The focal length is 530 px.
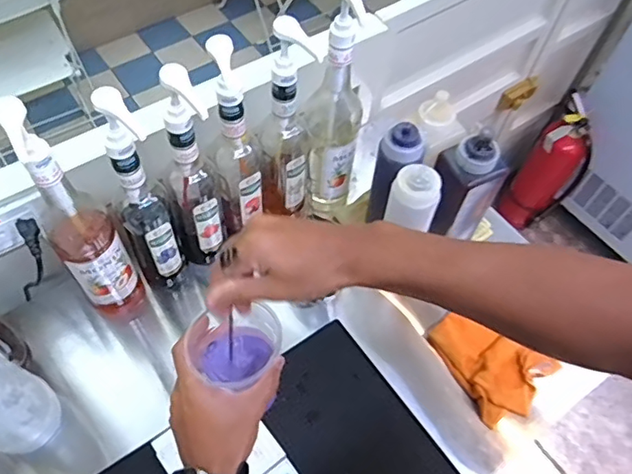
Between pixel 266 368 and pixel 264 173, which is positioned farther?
pixel 264 173

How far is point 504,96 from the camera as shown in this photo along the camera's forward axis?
4.657 ft

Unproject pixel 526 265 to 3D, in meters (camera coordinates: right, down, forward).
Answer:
(0.152, 0.021, 0.393)

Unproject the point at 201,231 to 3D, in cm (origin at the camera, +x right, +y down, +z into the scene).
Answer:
(-17.1, -0.7, 79.3)

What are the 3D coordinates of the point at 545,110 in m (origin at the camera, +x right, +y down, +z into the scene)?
(0.652, -0.357, 1.566)

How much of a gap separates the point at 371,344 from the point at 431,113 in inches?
34.96

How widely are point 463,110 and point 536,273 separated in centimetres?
122.9

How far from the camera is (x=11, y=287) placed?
34.22 inches

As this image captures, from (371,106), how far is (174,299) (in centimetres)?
53.1

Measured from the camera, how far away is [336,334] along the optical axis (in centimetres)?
80.6

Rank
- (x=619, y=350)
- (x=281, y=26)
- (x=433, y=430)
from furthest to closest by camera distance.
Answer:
(x=433, y=430) > (x=281, y=26) > (x=619, y=350)

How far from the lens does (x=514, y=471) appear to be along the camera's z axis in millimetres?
1436

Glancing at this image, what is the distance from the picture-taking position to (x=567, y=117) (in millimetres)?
1528

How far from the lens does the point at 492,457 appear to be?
57.10 inches

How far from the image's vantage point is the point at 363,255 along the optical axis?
0.43 m

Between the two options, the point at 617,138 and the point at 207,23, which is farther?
the point at 207,23

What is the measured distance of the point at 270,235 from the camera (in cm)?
41.7

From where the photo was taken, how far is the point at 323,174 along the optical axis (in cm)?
86.1

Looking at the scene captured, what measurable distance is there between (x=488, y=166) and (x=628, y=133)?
0.94 metres

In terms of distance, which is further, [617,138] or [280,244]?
[617,138]

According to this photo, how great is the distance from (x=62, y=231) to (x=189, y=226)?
18.1 centimetres

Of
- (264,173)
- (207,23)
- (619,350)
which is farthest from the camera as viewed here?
(207,23)

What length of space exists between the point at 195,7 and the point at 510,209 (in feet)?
5.50
